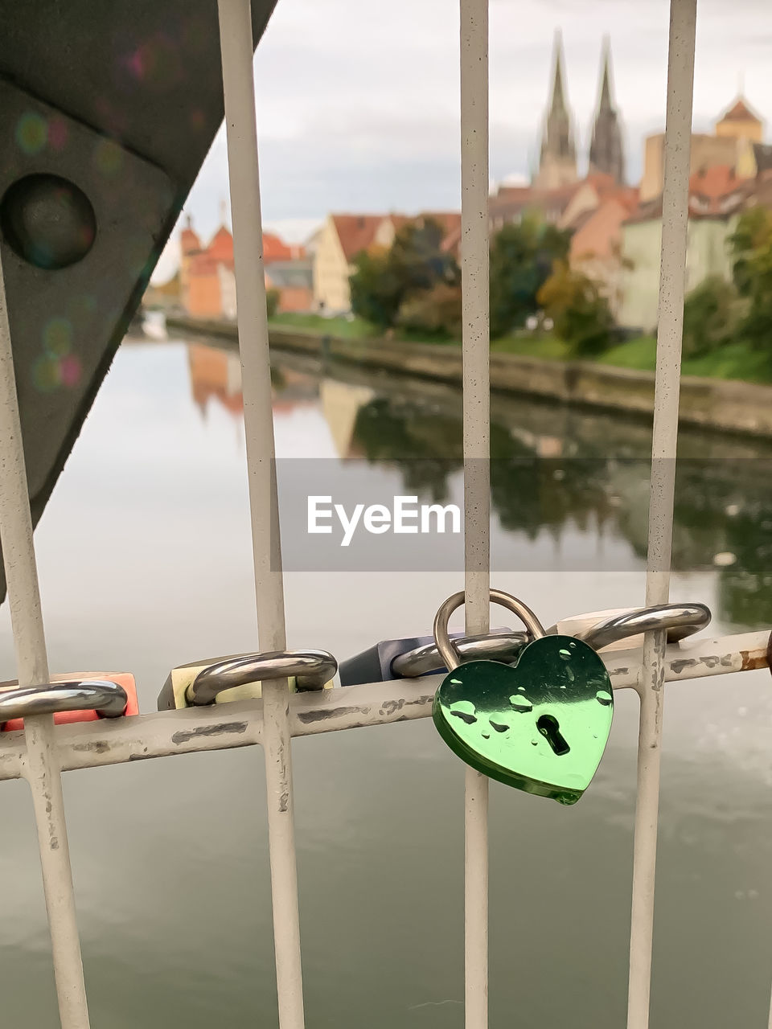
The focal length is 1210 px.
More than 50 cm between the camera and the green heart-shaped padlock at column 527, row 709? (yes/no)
No

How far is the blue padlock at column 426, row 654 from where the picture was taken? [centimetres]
~35 cm

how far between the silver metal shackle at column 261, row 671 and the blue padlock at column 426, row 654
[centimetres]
~5 cm

